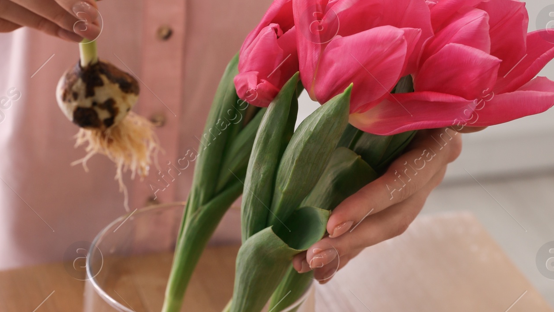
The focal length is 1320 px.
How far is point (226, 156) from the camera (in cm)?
78.1
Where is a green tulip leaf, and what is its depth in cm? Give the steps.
Location: (268, 159)
Edge pixels: (245, 239), (296, 73)
Size in pixels = √((296 - 245)² + (239 - 73)²) = 174 px
Real size ≈ 9.4 cm
Depth = focal length × real size / size in pixels = 1320 × 9.4 / 174 = 71.3 cm
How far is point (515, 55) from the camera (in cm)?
66.6
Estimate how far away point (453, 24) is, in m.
0.65
